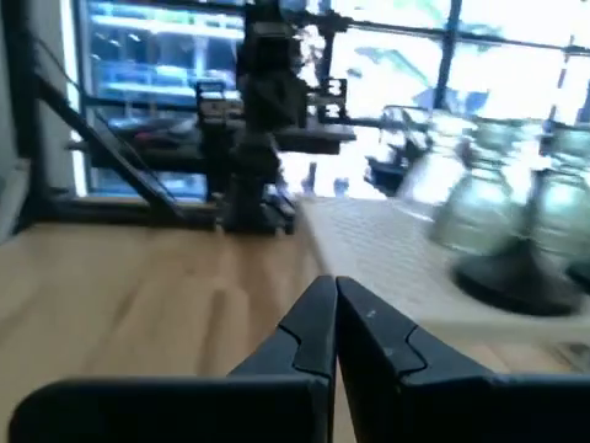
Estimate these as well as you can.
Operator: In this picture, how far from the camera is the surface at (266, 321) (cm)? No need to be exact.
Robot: The surface at (266, 321) sits about 45 cm away.
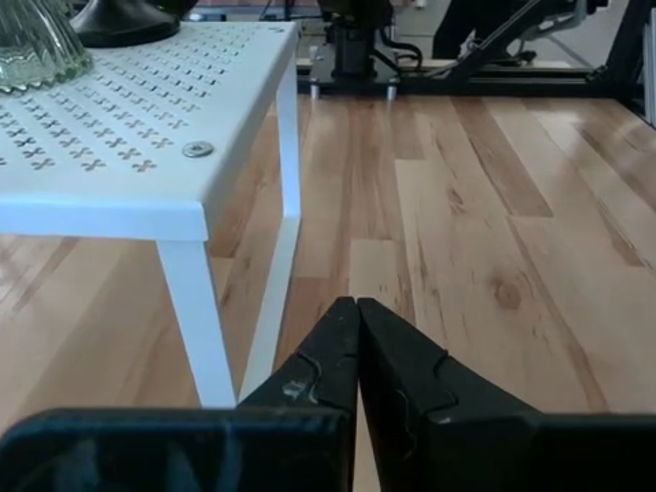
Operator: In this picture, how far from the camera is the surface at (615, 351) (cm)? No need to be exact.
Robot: The surface at (615, 351) sits about 27 cm away.
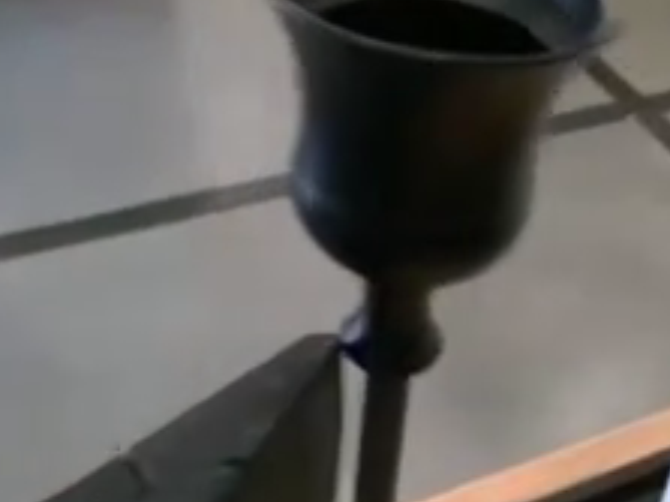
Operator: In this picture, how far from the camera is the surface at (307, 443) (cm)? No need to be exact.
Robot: The surface at (307, 443) sits about 9 cm away.
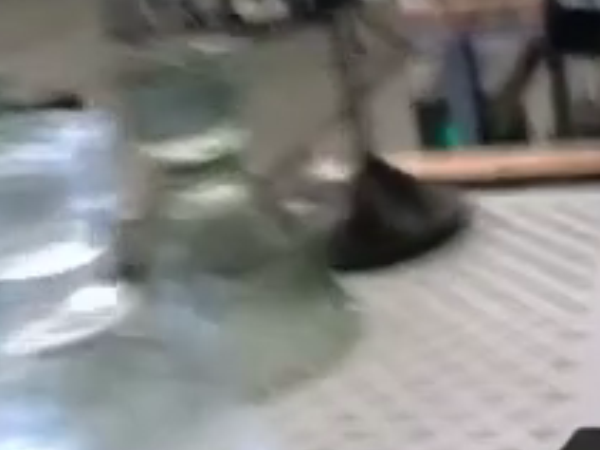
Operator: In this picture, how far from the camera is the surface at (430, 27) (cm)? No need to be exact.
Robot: The surface at (430, 27) sits about 177 cm away.
